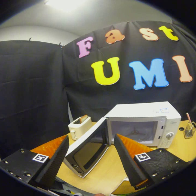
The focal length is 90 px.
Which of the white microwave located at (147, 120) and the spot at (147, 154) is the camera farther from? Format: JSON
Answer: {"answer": "white microwave located at (147, 120)"}
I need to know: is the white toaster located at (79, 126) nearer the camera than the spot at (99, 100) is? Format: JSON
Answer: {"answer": true}
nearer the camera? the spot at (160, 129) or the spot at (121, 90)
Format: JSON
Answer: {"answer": "spot at (160, 129)"}
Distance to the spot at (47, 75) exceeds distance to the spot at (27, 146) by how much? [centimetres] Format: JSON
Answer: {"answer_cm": 32.7}
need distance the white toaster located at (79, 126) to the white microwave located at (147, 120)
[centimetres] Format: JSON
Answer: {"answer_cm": 43.2}
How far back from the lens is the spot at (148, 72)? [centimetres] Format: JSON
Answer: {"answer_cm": 66.9}
